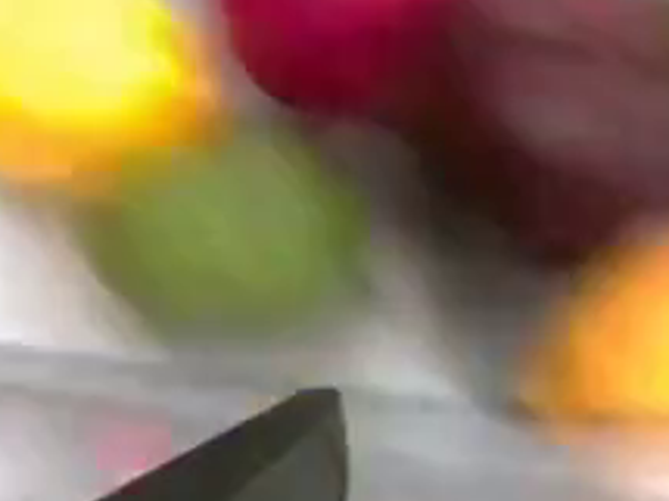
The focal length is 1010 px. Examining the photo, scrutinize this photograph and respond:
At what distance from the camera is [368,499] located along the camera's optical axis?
23.8 cm

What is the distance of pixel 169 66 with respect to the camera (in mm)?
243

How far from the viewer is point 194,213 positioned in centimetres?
22.7

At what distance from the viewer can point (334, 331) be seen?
260mm

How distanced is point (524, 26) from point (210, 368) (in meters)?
0.11

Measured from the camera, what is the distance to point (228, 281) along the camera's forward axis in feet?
0.75

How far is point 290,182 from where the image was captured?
23.1cm

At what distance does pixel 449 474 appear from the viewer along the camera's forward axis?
237 millimetres

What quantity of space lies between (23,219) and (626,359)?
0.17 metres

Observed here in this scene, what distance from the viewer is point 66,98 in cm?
23.7

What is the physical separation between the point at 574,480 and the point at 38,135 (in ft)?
0.47

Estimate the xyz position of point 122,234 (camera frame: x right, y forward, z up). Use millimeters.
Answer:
(-43, 231, 3)

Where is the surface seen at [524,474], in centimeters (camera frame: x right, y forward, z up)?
(4.5, 23.4, -5.3)

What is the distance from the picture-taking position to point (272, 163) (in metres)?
0.23

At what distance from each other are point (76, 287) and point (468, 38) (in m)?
0.12

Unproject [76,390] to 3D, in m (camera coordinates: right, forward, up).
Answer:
(-0.060, 0.264, -0.034)
